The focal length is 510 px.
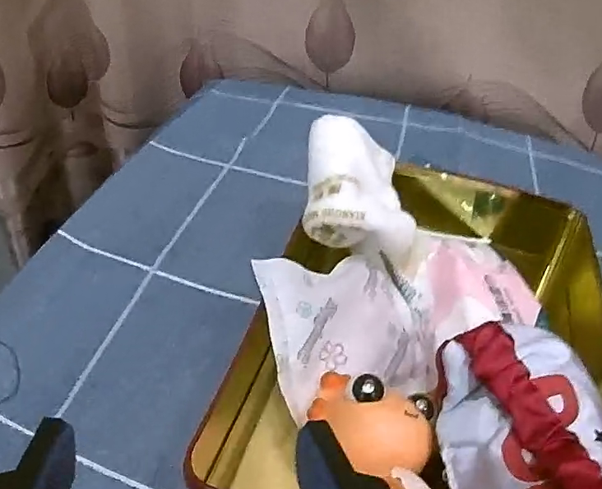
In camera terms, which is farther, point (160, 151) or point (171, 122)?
point (171, 122)

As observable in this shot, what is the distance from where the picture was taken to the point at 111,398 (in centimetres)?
23.7

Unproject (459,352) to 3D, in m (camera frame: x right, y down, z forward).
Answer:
(0.068, 0.043, 0.202)

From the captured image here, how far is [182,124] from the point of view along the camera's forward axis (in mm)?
442

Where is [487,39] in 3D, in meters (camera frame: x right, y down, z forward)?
(0.186, -0.194, 0.435)

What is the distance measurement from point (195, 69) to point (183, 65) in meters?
0.02

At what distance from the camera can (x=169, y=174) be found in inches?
15.03

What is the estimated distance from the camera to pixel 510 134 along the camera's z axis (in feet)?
1.54

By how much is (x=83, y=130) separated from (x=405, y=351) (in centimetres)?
56.2

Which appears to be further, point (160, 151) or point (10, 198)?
point (10, 198)

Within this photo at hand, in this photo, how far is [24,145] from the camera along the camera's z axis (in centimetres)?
55.5

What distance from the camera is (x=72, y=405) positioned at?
23.1 cm

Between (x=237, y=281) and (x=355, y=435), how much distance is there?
0.478ft

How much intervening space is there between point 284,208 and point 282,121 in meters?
0.13

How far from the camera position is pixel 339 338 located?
240mm

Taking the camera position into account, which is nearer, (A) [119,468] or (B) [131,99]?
(A) [119,468]

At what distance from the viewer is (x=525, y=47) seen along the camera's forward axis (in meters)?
0.43

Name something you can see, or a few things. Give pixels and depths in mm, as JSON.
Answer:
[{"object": "white sock", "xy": [345, 191], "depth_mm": 263}, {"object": "worktop", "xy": [111, 293], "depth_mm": 288}, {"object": "printed tissue packet", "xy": [349, 314], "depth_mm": 247}, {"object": "gold-lined tin", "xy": [576, 269], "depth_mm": 288}]
